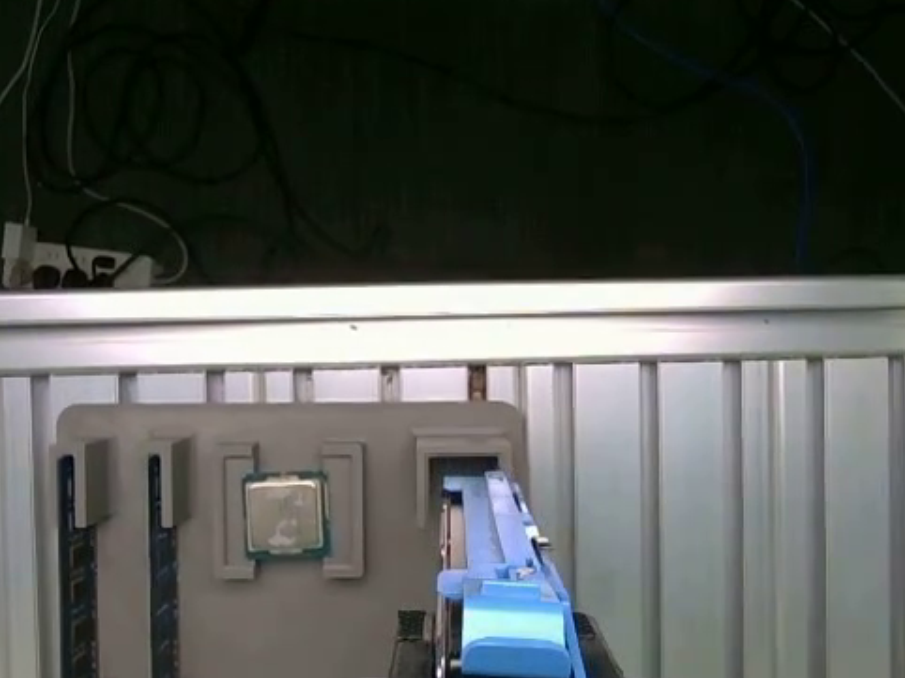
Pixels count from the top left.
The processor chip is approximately 0.035 m in width.
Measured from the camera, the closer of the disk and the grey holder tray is the disk.
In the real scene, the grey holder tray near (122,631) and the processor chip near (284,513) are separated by 0.092 m, point to point.
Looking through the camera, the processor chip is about 0.320 m away.
